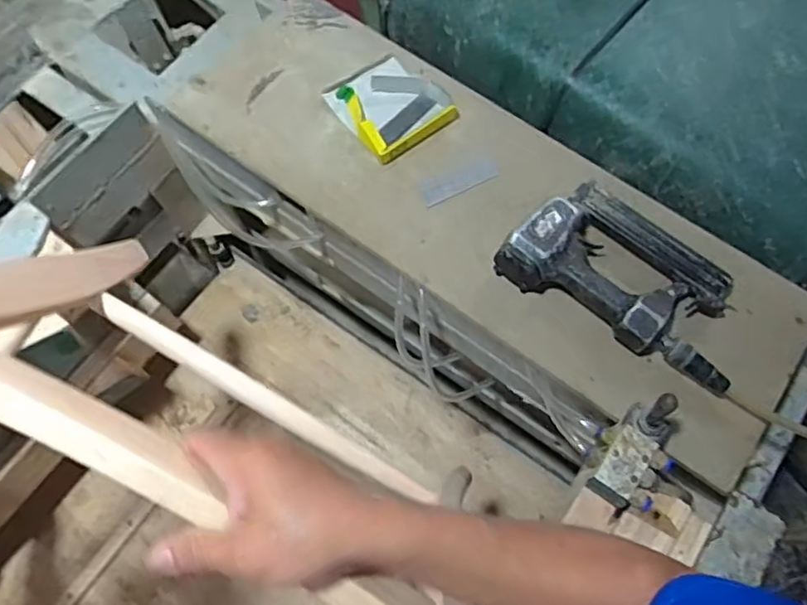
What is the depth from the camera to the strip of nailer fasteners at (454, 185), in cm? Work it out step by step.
Opposite edges: (422, 196), (495, 165)
True span across the view: about 10.1 cm
Apparent span = sqrt((495 - 422)^2 + (196 - 165)^2) = 79 px
Focal length: about 640 px
Distance = focal length * true span / apparent span = 640 * 10.1 / 79 = 81.8 cm
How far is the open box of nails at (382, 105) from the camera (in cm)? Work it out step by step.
Opposite edges: (351, 132), (431, 81)
True span across the view: about 12.3 cm
Apparent span = sqrt((431 - 351)^2 + (132 - 81)^2) = 95 px
Distance = focal length * true span / apparent span = 640 * 12.3 / 95 = 82.9 cm
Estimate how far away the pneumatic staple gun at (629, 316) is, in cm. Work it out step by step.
Opposite edges: (494, 255), (730, 385)
True span across the view: about 30.6 cm
Apparent span = sqrt((730 - 494)^2 + (385 - 255)^2) = 269 px
Distance = focal length * true span / apparent span = 640 * 30.6 / 269 = 72.8 cm
